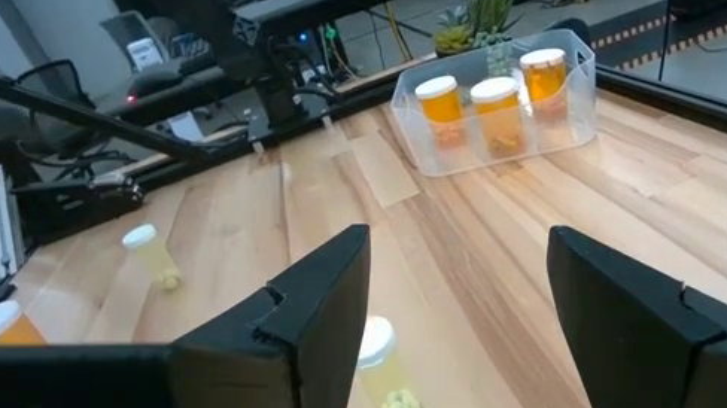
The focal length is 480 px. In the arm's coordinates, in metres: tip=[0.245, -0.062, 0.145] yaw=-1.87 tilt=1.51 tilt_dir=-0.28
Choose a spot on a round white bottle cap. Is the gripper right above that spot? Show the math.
Round white bottle cap: pixel (143, 233)
Spot straight below the gripper: below the picture
Offset right in the picture ~ -0.293 m
Offset up in the picture ~ 0.265 m
Picture right, in the arm's axes = (cos(yaw), sin(yaw)) = (cos(-1.87), sin(-1.87)) = (-0.295, -0.956)
Picture up, in the arm's axes = (-sin(yaw), cos(yaw)) = (0.956, -0.295)
Move = offset right * picture right + offset up * picture up = -0.293 * (-0.295, -0.956) + 0.265 * (0.956, -0.295) = (0.340, 0.202) m
New position = tip + move = (0.245, -0.062) + (0.340, 0.202) = (0.585, 0.140) m
Distance to move = sqrt(0.340**2 + 0.202**2) = 0.395 m
Lined up (within 0.02 m)? 0.395 >= 0.02, so no
